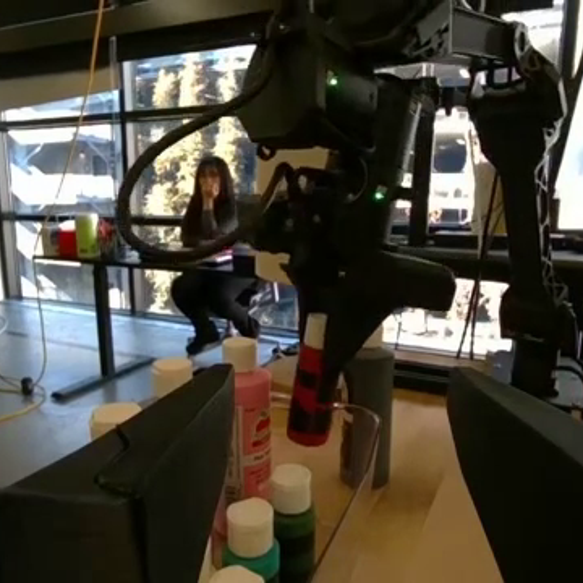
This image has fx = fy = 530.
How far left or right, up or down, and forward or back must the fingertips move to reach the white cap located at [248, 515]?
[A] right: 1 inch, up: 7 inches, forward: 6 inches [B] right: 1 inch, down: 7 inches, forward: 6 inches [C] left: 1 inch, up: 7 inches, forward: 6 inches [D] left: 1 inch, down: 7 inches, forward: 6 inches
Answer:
D
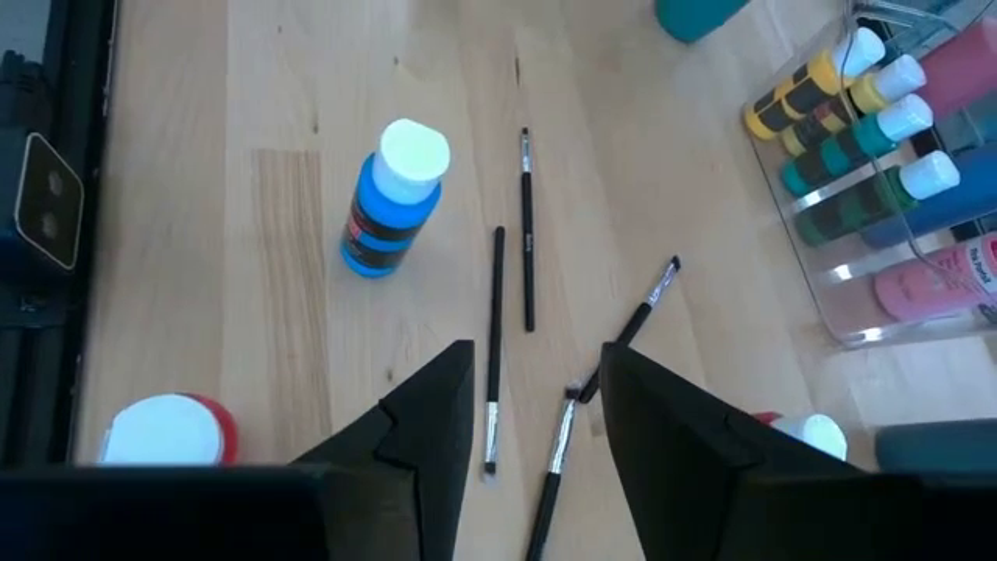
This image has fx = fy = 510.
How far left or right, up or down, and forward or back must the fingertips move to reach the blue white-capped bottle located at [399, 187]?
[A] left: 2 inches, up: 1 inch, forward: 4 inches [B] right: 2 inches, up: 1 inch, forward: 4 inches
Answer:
A
